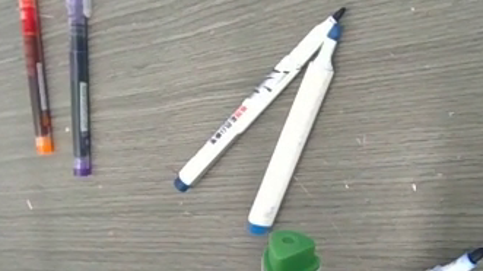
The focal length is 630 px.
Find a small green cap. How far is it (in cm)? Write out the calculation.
Location: (288, 260)
Edge pixels: (263, 257), (317, 257)
Apparent span = 317 − 263 = 54 px
Actual span ≈ 1.2 cm
Depth = focal length × actual span / apparent span = 630 × 1.2 / 54 = 14.0 cm
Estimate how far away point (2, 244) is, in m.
0.46
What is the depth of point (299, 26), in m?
0.31
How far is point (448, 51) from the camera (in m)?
0.27
